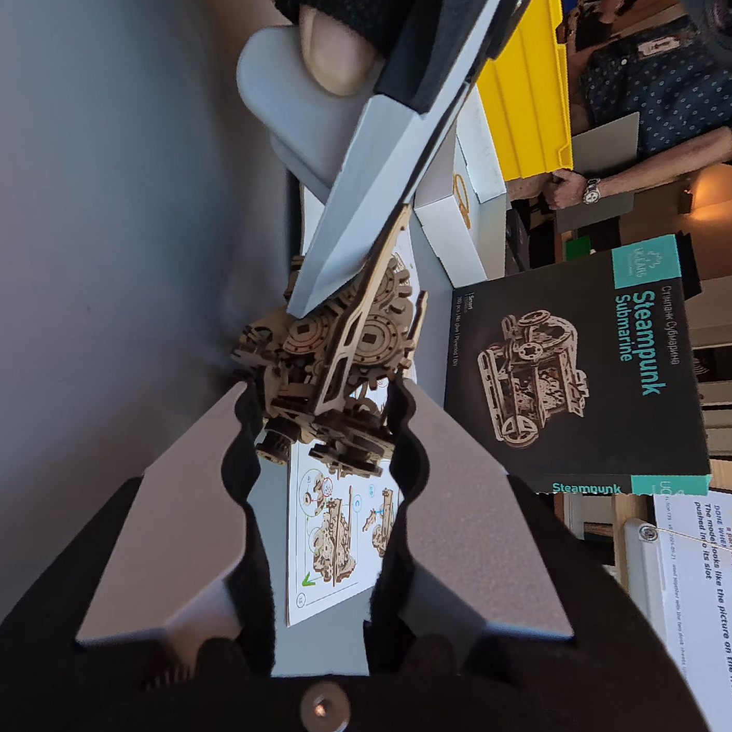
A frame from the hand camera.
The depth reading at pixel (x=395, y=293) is 5.8 inches.
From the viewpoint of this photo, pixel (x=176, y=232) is 6.0 inches away.
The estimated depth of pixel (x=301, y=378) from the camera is 5.5 inches.
